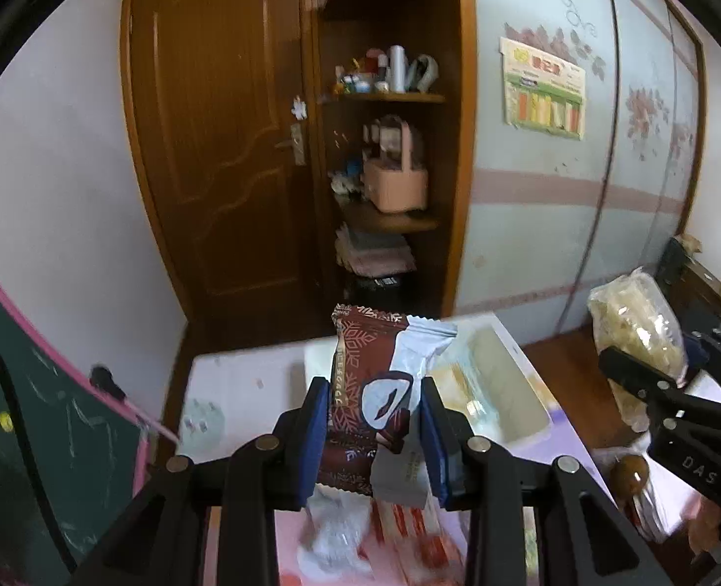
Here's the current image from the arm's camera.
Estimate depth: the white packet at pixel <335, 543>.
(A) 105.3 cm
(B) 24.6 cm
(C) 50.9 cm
(B)

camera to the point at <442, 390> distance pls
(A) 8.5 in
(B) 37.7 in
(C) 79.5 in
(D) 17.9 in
(D)

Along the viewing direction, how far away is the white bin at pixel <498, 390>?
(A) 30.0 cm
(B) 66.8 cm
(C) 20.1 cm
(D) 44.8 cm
(D)

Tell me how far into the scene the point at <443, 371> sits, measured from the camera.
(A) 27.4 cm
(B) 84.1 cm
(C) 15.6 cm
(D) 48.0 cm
(D)

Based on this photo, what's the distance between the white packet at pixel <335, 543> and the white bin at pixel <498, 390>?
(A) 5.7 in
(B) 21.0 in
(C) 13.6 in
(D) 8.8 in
(C)

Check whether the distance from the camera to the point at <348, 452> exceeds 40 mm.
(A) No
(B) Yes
(B)

